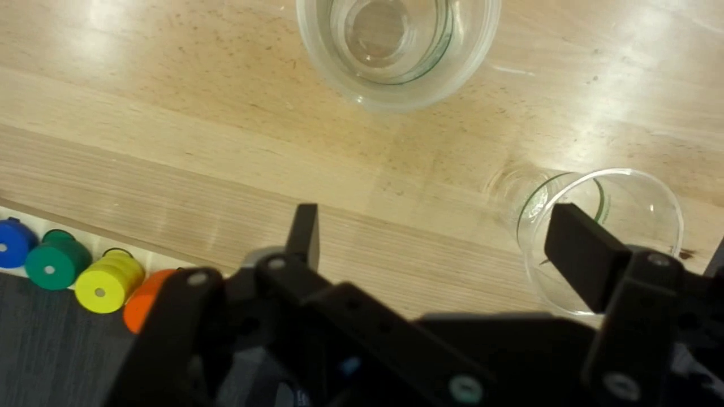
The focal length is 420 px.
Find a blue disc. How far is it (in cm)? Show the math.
Pixel: (18, 239)
Opposite edges: (19, 220), (19, 267)
Size in pixels = 267 - 220 = 47 px
Physical size ≈ 3.5 cm
Depth = focal length · physical size / size in pixels = 420 · 3.5 / 47 = 31.3 cm
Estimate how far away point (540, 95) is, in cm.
32.6
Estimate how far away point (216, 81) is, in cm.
30.7
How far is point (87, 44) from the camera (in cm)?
29.5
